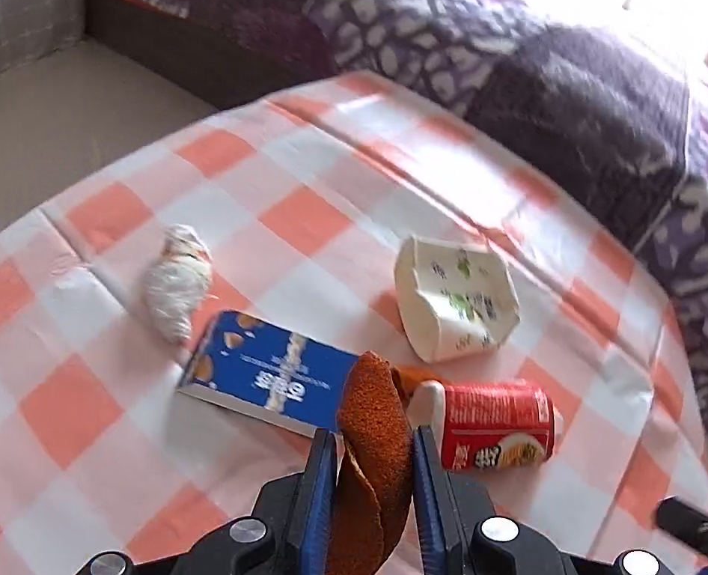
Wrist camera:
### camera to point (477, 179) longer than camera to point (195, 173)? Answer yes or no.
Yes.

### What's the range from the camera to point (611, 236)?
458 mm.

### What's the camera depth reading for point (449, 308)?
296 mm.

### Straight-line distance, point (195, 173) to point (566, 364)?
337 mm.

### In this image, which is closer: point (331, 368) or point (557, 213)?
Point (331, 368).

